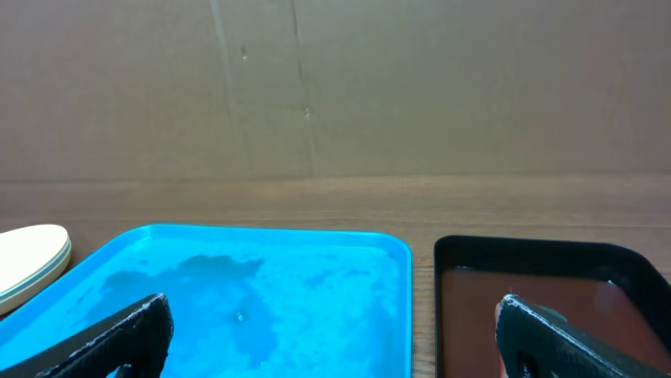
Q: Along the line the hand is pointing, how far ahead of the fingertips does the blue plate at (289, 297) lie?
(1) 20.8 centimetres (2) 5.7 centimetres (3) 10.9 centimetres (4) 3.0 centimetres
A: 1
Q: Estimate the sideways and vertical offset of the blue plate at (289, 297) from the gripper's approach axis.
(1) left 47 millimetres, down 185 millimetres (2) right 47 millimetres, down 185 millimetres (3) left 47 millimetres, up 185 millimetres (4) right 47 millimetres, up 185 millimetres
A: 1
